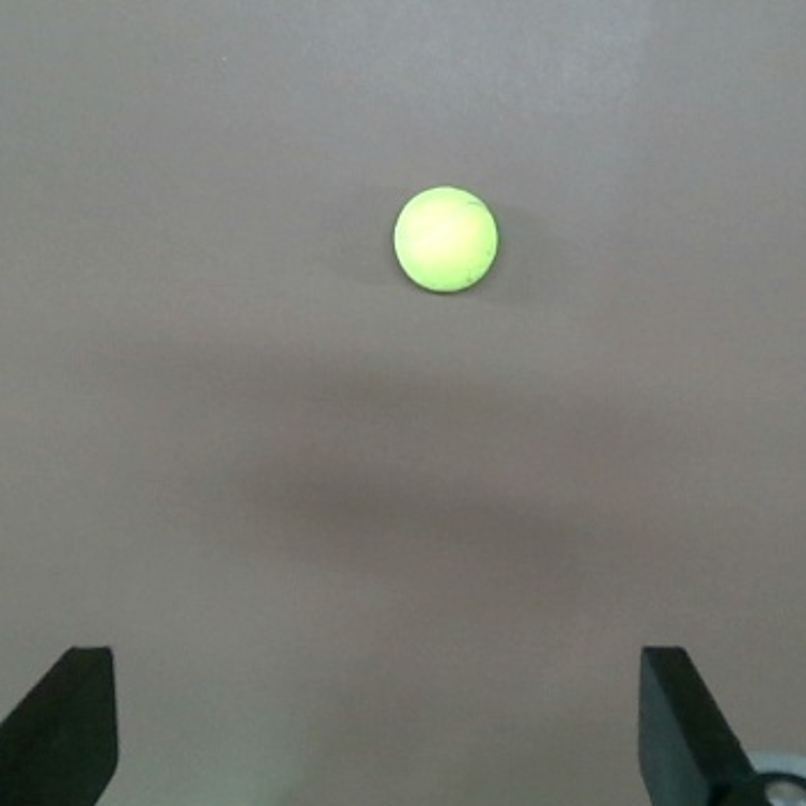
Prompt: Any idea how wide the tennis ball is? Give it in cm. Digits only.
Response: 6.4

Prompt: Find the depth of the tennis ball. Give it in cm. Digits only.
Response: 54.9

